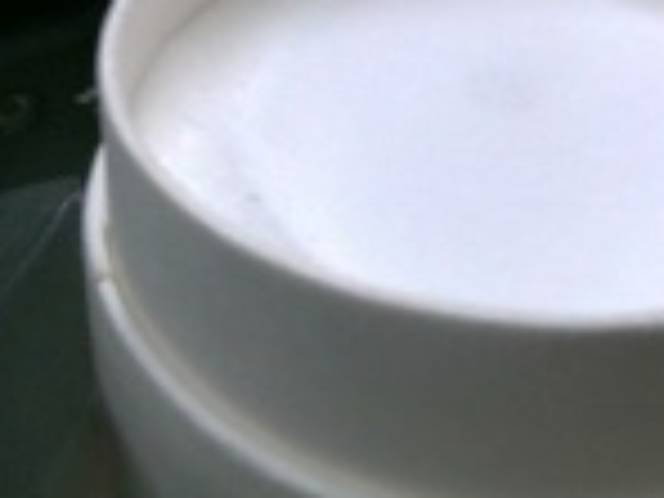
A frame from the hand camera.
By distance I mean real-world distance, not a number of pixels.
The distance of point column 150, row 347 from point column 432, row 127 is about 2.7 centimeters.
The distance from the camera to point column 150, row 347 is 7.0 centimeters.
The range from the camera to point column 612, row 208 is 7.0 centimeters.
Along the camera's viewing axis, point column 500, row 15 is 8.4 centimeters out.
In camera coordinates, point column 598, row 253 has a depth of 6.7 centimeters.
From where the picture was taken, point column 293, row 11 is about 8.5 centimeters away.
